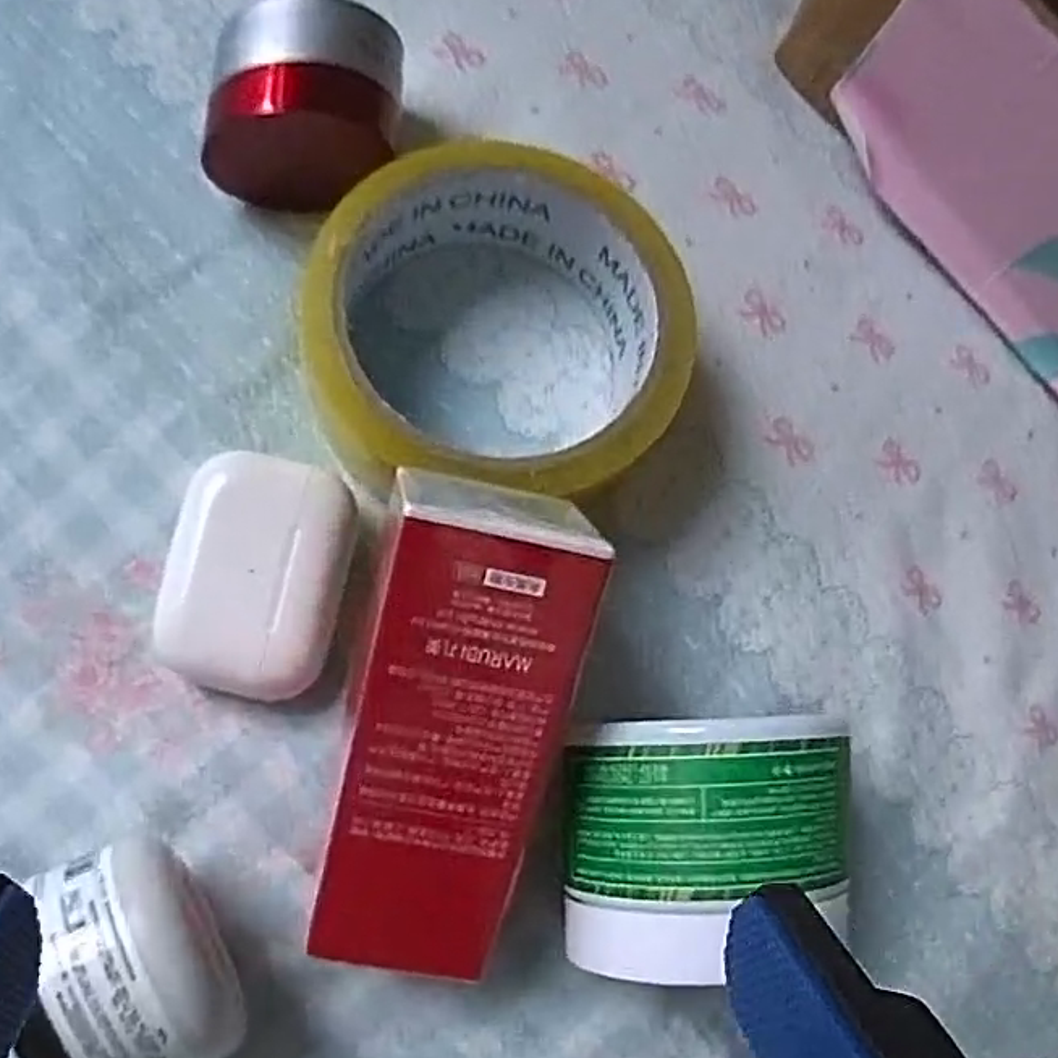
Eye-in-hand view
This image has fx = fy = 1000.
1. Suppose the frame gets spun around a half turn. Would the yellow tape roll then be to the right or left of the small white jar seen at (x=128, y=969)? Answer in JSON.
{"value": "left"}
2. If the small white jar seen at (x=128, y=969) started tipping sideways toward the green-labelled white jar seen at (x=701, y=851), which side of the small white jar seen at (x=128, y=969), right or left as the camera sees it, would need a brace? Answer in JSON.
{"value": "right"}
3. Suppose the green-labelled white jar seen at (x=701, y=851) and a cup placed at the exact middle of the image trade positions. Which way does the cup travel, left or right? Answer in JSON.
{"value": "right"}
